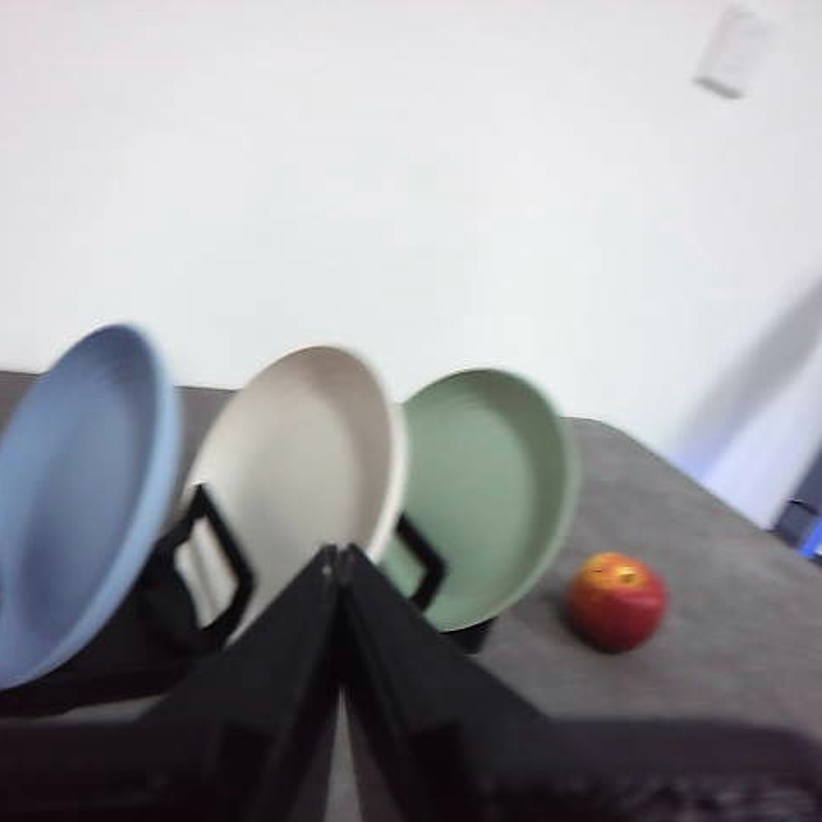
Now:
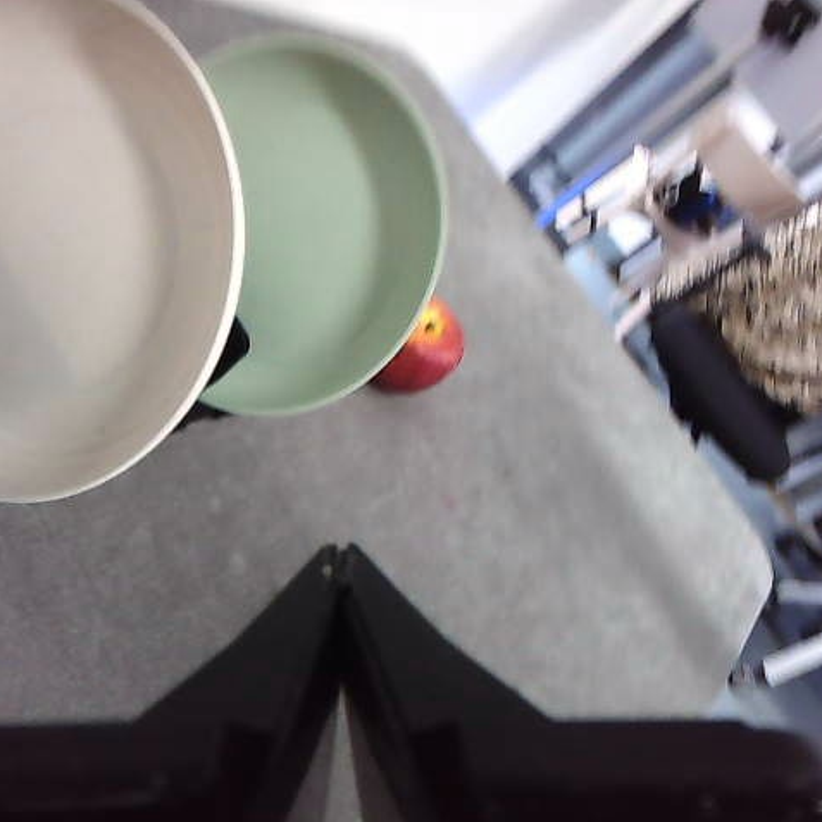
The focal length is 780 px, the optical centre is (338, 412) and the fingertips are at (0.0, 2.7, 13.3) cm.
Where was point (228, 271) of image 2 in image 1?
[388, 480]
